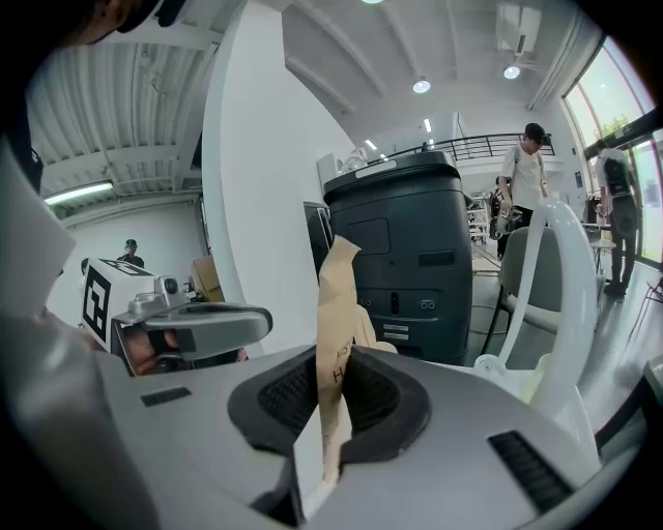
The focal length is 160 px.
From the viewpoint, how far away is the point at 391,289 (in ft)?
1.78

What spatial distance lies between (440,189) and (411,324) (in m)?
0.47

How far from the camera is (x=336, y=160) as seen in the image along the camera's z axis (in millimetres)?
1733

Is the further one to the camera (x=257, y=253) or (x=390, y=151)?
(x=390, y=151)

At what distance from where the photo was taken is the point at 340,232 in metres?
0.61

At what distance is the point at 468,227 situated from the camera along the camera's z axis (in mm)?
423

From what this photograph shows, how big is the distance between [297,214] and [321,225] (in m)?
0.51

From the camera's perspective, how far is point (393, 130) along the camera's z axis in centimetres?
417.7

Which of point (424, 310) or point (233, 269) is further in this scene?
point (424, 310)

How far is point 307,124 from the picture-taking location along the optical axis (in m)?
1.63

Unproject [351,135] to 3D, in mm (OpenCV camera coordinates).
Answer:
(614, -4394, 4354)

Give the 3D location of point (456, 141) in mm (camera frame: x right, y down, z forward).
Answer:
(3850, -3901, 3358)

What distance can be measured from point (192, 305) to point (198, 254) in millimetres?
3262

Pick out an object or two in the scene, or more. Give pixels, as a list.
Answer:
- flat packet (338, 295)

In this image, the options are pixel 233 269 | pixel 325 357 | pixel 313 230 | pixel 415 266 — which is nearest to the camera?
pixel 325 357

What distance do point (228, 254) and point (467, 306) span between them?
0.75m

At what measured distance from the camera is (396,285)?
1.731ft

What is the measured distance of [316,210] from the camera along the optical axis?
0.93 meters
